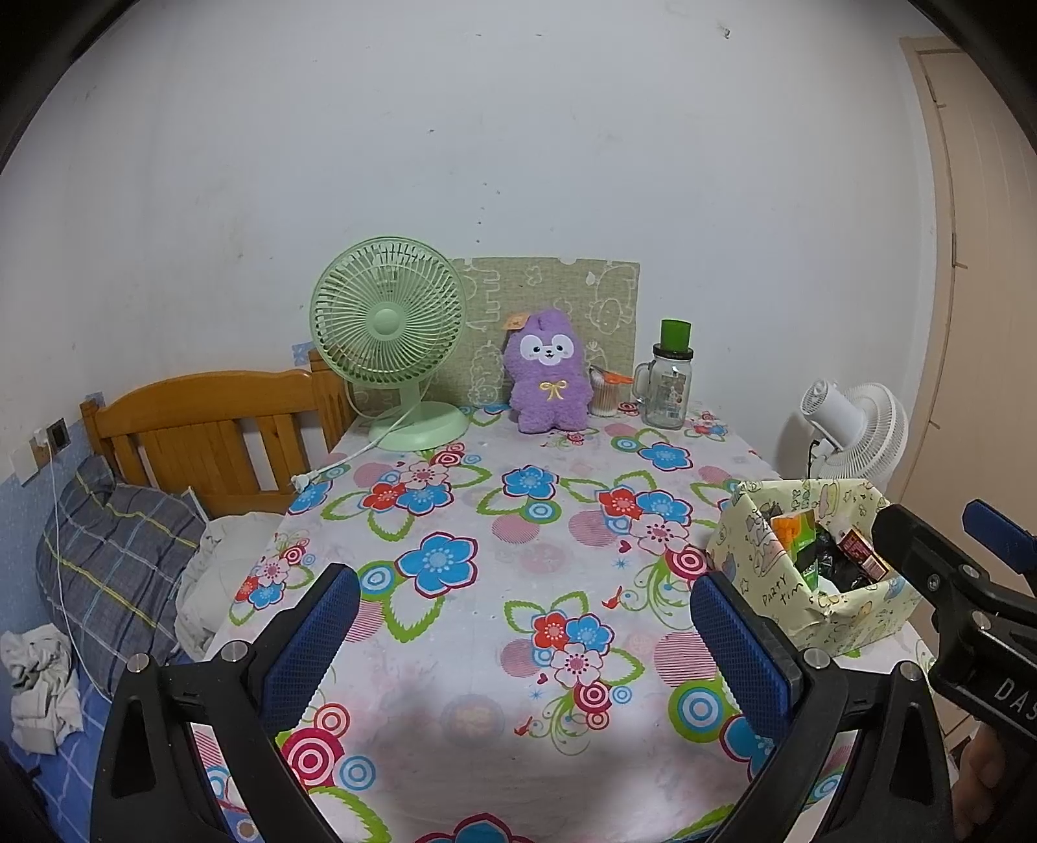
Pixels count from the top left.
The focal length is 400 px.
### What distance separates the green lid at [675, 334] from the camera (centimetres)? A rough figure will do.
I'd say 62 cm.

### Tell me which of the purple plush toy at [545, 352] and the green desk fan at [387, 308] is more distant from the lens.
The purple plush toy is the farther one.

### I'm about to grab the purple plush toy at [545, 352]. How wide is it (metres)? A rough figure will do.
Something like 0.13 m.

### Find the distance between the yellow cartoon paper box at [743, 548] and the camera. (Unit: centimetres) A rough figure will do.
30 cm from the camera.

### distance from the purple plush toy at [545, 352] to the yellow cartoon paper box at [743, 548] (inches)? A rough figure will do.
About 18 in apart.

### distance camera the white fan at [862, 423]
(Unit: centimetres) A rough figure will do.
About 65 cm from the camera.

